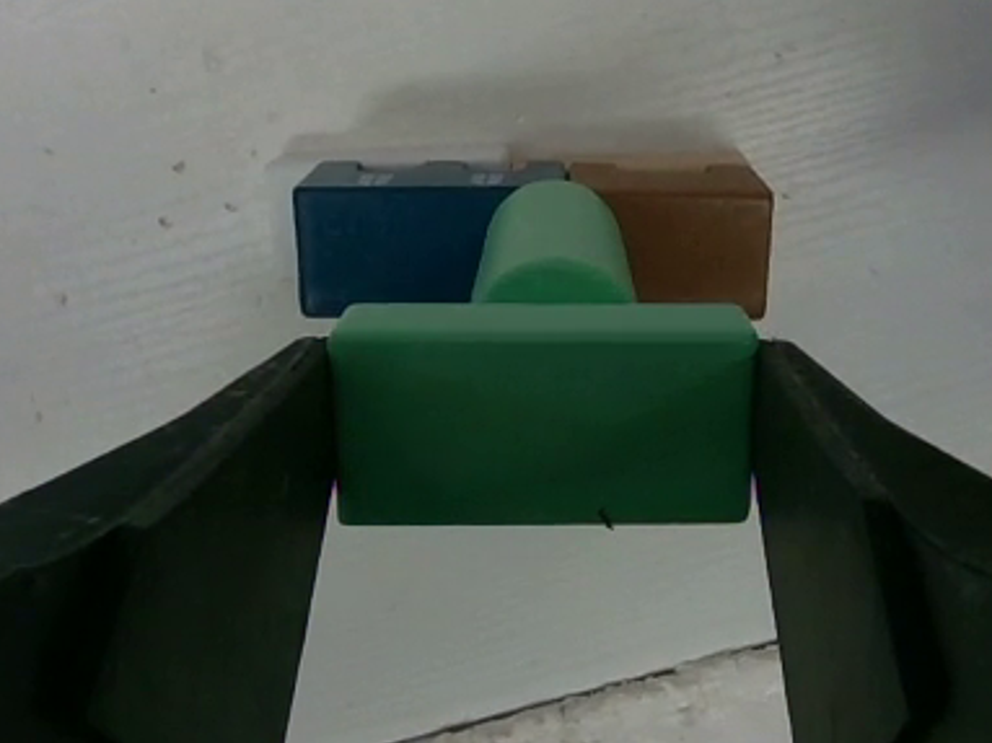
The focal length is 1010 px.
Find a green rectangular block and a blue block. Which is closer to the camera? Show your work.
Green rectangular block: at (485, 415), depth ≈ 14.1 cm
Blue block: at (387, 234), depth ≈ 22.3 cm
Depths: 14.1 < 22.3
Closer: green rectangular block
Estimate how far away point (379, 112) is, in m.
0.265
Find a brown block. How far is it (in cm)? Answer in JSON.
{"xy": [692, 221], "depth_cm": 22.5}
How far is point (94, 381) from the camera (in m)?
0.281
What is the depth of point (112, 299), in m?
0.272
